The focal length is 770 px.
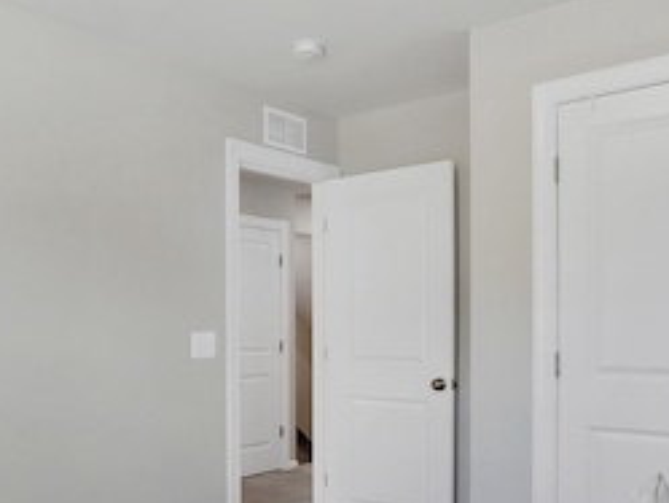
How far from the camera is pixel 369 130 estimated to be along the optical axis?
4.52 meters

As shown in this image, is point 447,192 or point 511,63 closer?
point 511,63

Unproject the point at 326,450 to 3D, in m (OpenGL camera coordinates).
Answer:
(-0.06, -1.13, -4.31)

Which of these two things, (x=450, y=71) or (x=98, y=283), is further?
(x=450, y=71)

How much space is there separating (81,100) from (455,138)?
196cm

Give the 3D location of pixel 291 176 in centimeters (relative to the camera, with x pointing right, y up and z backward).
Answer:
(-25, 39, -426)

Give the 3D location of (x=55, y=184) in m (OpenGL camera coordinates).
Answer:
(-1.10, 0.26, -2.97)

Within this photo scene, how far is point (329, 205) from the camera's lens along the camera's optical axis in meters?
4.38

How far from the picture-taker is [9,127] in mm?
2829

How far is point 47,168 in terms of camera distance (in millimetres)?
2948

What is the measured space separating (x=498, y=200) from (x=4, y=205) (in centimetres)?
193

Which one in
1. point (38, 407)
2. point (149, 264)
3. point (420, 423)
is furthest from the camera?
point (420, 423)

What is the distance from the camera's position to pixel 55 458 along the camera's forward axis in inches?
111

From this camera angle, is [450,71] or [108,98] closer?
[108,98]

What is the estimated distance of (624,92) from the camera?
3.03 m

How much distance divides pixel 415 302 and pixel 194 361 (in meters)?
1.21

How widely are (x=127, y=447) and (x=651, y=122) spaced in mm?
2339

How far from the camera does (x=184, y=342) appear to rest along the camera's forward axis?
11.4ft

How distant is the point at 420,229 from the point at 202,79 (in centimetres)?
132

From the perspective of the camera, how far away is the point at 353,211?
4317 mm

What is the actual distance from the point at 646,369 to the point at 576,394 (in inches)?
10.0

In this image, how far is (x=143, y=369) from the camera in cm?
325

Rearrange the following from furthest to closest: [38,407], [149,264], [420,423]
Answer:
[420,423], [149,264], [38,407]
